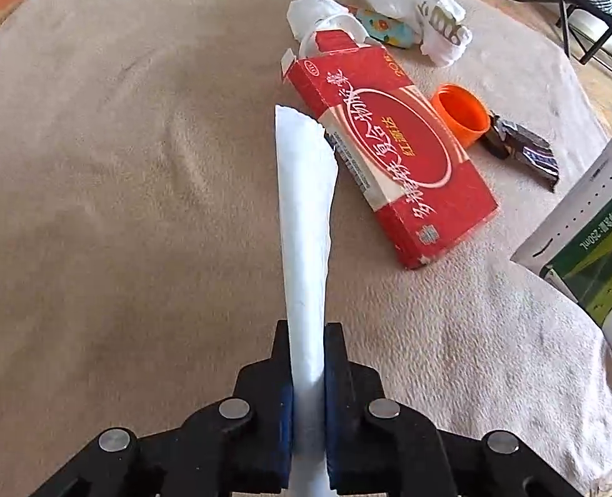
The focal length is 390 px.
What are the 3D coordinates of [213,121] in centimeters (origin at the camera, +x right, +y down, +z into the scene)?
(-5.2, -7.1, 20.3)

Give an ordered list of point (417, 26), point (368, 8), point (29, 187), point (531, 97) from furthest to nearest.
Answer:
1. point (531, 97)
2. point (368, 8)
3. point (417, 26)
4. point (29, 187)

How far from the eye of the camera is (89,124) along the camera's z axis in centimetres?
18.3

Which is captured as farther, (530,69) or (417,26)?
(530,69)

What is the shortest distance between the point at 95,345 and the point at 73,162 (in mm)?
96

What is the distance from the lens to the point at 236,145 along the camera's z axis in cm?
20.1

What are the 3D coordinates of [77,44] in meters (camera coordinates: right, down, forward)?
(-0.157, -0.138, 0.203)

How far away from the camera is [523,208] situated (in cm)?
24.6

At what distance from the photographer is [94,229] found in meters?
0.163

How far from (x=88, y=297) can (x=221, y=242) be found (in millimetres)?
68

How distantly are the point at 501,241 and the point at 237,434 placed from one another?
214 millimetres

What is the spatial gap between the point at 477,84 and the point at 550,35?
1521 mm

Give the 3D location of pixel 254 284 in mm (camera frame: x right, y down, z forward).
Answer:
(-24, 17, 174)

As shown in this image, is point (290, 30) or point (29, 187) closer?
point (29, 187)

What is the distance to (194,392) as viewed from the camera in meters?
0.150

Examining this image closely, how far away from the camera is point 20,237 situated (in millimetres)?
150

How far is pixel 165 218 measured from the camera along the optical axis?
175 mm

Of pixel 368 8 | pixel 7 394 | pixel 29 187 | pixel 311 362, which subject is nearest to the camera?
pixel 311 362

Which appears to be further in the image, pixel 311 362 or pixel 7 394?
pixel 7 394

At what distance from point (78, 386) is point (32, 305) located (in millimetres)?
43

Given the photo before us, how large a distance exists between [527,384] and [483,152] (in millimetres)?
165

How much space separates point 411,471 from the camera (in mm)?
55

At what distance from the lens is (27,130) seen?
0.560 feet
